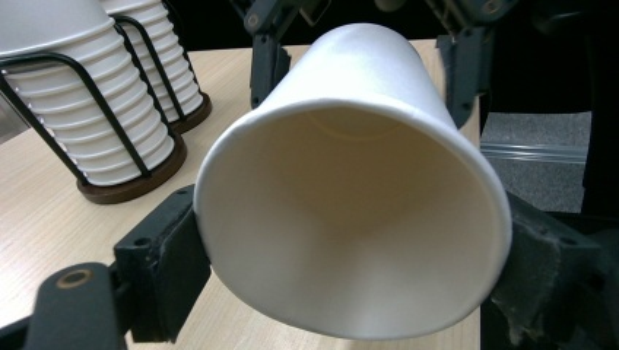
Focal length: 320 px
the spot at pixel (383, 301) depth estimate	8.8 centimetres.
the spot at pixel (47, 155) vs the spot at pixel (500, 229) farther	The spot at pixel (47, 155).
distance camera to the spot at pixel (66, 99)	23.5 centimetres.
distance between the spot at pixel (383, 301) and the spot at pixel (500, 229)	4.0 centimetres.
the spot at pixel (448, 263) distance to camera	7.9 centimetres.
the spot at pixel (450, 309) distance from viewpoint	7.3 centimetres.
